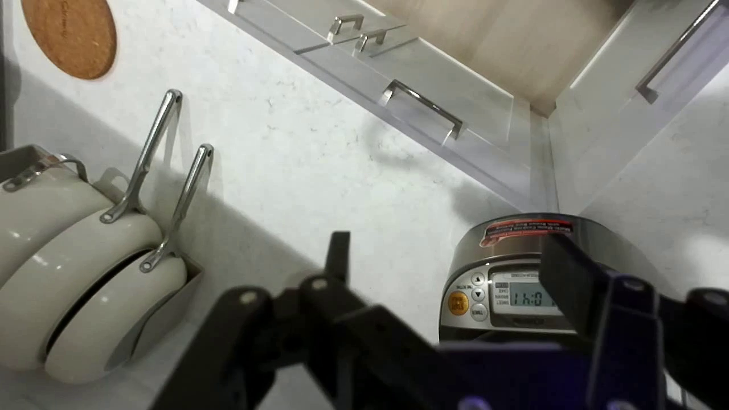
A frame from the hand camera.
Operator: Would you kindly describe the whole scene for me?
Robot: The view is tilted and shows a pale kitchen worktop and backsplash beneath cabinets with metal handles. White pans with metal handles stand in a holder on the left, and a silver appliance with a small display sits on the right. Dark gripper parts fill much of the lower edge.
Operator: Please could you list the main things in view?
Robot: There are white pans in a holder, a round brown cork-like disc, cabinets with metal handles, a silver appliance with a display and buttons, and black gripper parts.
Operator: Estimate the distance between the camera and the surface at (586, 175).
Robot: 60.3 cm
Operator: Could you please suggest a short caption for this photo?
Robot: A robot gripper over a kitchen counter
Operator: Compute the norm of the vector from the orange button near (458, 302) to the cooker near (495, 245).
Robot: 7.7 cm
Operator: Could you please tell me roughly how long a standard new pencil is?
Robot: About 19 centimetres
